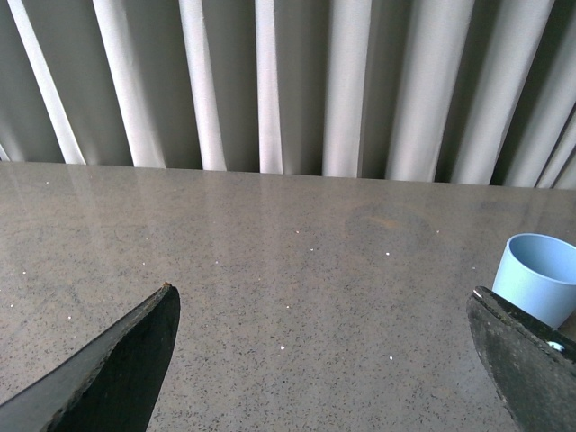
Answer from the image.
**Question:** distance left right from fingers to the blue cup at <535, 279>, in inches?
**Answer:** Right by 8.7 inches.

**Question:** In the direction the gripper is pointing, how far off is the blue cup at <535, 279>, in inches?
**Answer:** 7.1 inches.

